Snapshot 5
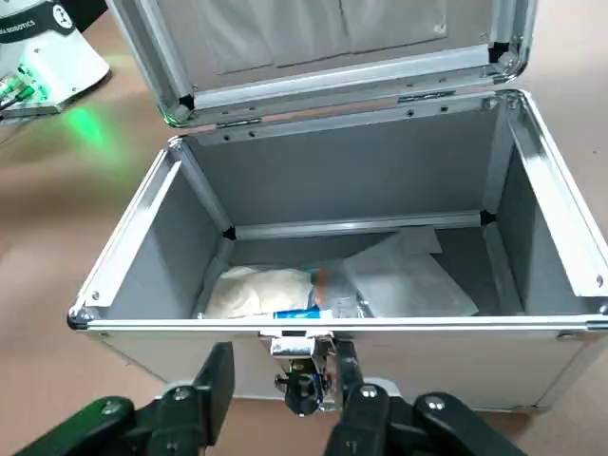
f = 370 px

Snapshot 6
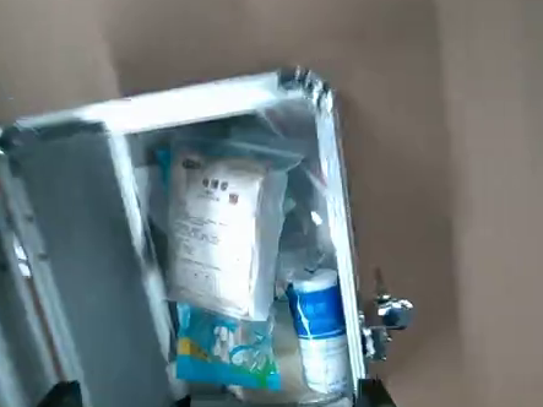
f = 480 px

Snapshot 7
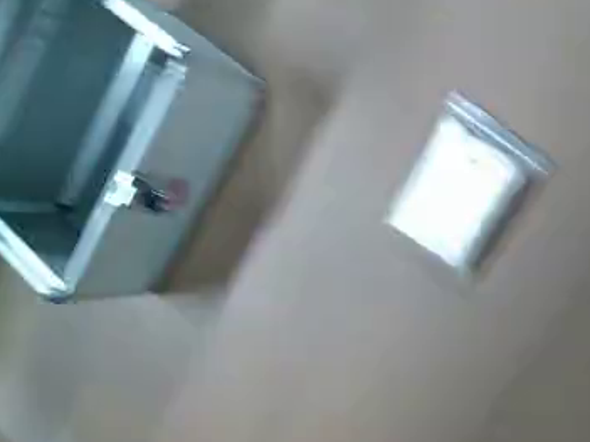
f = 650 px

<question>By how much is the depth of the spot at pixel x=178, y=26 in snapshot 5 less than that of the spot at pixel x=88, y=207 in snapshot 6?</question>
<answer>38 mm</answer>
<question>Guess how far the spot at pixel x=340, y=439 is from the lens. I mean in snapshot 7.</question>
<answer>575 mm</answer>
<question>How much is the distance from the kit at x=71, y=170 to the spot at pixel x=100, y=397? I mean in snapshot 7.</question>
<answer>245 mm</answer>
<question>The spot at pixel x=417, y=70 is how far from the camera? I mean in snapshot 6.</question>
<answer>295 mm</answer>
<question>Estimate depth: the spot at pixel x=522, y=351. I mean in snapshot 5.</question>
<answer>145 mm</answer>
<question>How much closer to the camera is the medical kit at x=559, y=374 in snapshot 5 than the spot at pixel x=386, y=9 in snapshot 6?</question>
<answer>128 mm</answer>
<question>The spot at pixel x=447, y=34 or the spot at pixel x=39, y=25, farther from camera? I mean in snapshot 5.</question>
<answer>The spot at pixel x=39, y=25</answer>
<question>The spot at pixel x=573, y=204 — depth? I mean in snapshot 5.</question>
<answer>165 mm</answer>
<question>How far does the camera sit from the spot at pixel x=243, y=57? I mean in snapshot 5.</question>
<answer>261 mm</answer>
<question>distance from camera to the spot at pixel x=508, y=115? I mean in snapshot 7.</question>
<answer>510 mm</answer>
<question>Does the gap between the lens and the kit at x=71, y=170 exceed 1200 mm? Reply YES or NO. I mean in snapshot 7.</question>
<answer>NO</answer>
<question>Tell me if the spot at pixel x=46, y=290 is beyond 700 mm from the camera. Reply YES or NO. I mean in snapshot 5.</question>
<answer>NO</answer>
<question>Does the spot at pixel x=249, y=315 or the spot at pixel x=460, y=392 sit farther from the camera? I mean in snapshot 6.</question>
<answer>The spot at pixel x=460, y=392</answer>
